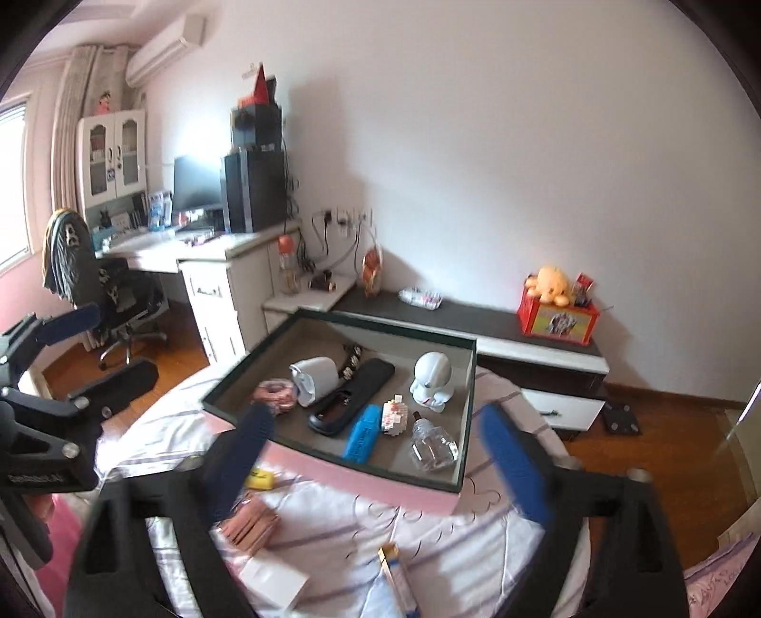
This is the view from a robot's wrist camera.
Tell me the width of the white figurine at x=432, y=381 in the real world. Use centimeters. Around 4.2 centimeters.
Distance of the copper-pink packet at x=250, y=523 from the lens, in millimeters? Around 187 millimeters.
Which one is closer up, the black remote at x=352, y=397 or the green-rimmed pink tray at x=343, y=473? The green-rimmed pink tray.
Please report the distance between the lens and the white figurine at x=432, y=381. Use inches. Around 12.9 inches.
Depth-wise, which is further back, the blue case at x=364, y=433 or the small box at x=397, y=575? The blue case.
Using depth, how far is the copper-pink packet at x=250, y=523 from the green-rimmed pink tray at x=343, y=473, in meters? Around 0.096 meters.
